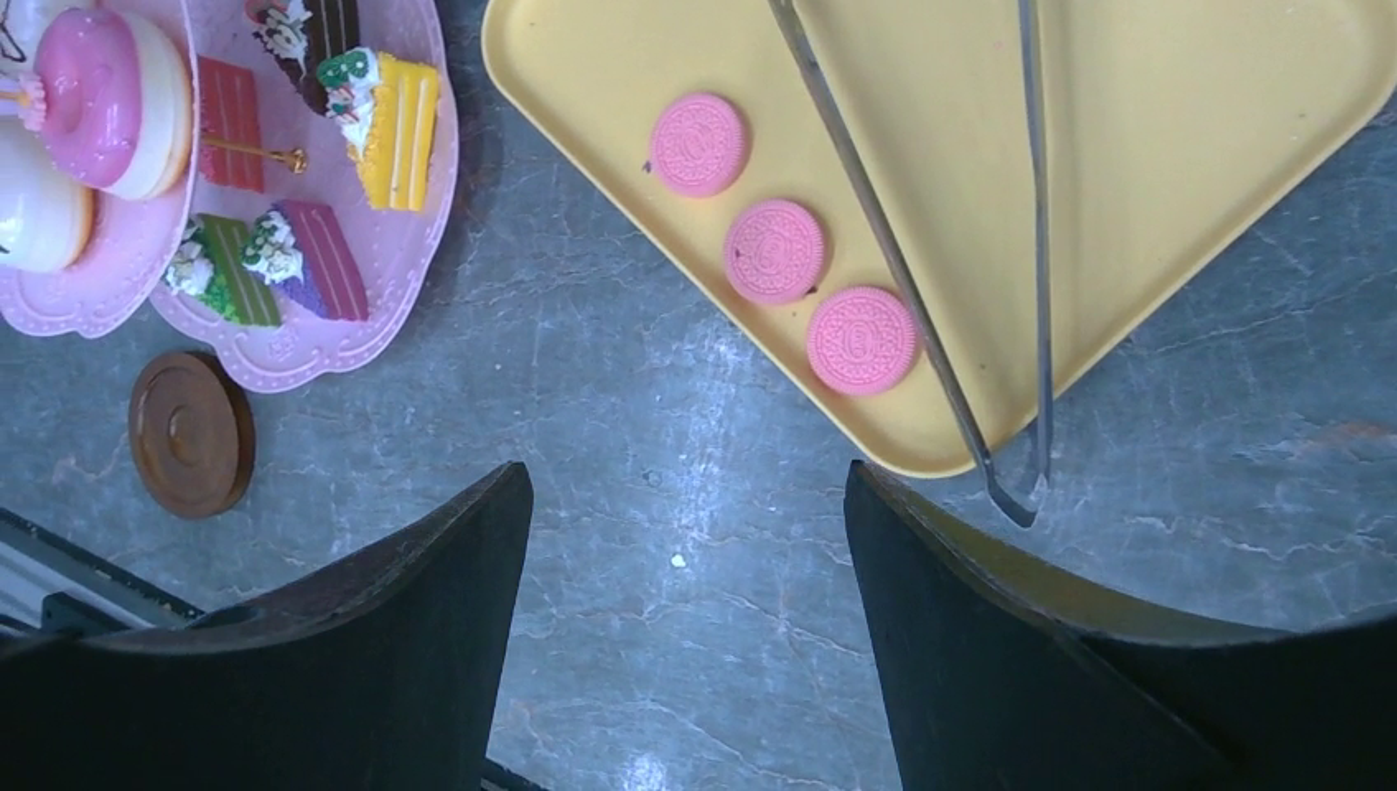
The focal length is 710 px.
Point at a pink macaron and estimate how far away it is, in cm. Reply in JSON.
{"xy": [860, 338], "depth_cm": 28.8}
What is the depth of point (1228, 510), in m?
0.253
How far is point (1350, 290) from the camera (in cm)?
23.5
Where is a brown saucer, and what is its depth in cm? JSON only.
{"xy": [191, 412], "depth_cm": 45.5}
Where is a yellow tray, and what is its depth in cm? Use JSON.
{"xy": [1210, 91], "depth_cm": 24.2}
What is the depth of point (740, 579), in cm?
32.8
